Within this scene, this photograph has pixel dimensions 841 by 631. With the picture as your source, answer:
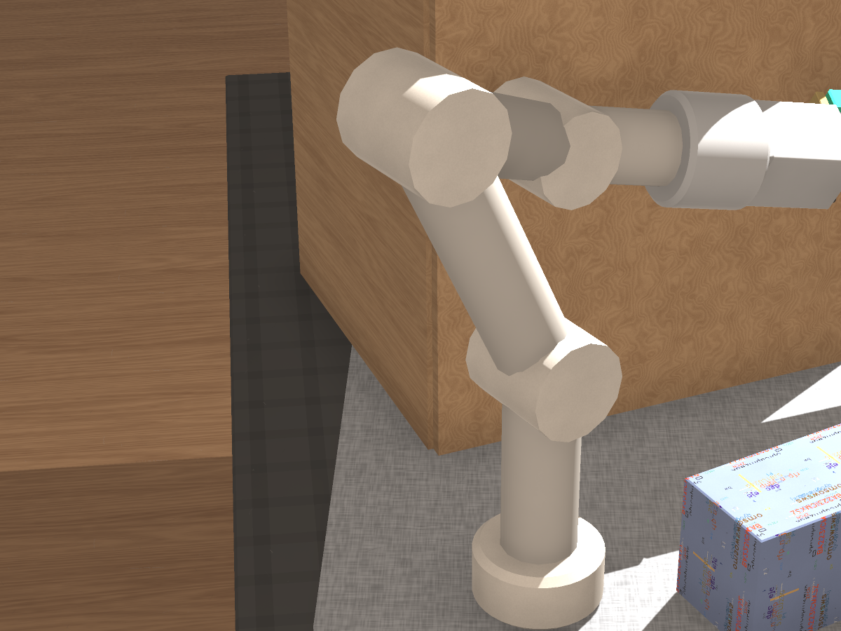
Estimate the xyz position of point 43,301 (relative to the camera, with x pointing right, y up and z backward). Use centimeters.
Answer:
(-58.7, 2.1, -279.4)

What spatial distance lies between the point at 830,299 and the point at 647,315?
134 millimetres

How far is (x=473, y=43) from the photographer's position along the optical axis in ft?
3.174

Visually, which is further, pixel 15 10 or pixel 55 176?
pixel 15 10

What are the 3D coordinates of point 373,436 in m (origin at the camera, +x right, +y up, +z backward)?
(-0.029, -0.075, -1.109)

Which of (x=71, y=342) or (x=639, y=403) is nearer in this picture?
(x=639, y=403)

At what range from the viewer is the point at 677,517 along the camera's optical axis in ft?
3.387

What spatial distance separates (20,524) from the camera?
2.287 m

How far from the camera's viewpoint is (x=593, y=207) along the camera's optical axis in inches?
41.25

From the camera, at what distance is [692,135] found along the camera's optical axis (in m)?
0.952

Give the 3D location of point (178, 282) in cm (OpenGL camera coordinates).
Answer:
(-38.4, 5.2, -284.3)

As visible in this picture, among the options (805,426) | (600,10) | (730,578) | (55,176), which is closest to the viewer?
(730,578)

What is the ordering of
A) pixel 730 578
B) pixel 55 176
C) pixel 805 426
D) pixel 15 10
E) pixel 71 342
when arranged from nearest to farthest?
pixel 730 578 < pixel 805 426 < pixel 71 342 < pixel 55 176 < pixel 15 10

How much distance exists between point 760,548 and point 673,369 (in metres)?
0.253

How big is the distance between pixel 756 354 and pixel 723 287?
62 millimetres

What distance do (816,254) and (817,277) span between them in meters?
0.017

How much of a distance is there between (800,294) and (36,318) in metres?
1.810

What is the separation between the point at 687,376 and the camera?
1.136 m

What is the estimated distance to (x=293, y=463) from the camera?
42.77 inches

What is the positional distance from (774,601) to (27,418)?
1.747 meters

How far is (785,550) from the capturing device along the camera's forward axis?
0.901 metres

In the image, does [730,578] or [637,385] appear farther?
[637,385]

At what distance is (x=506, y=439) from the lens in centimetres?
91.5
